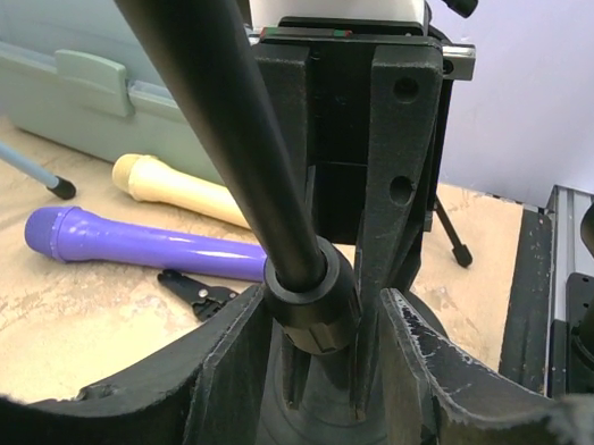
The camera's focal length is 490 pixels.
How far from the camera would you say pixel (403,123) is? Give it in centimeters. 15.3
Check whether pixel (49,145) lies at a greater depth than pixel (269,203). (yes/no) Yes
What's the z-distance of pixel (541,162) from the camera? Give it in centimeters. 60.6
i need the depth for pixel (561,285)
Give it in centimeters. 45.9
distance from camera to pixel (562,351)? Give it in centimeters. 38.3
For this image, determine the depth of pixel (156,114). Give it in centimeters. 51.5
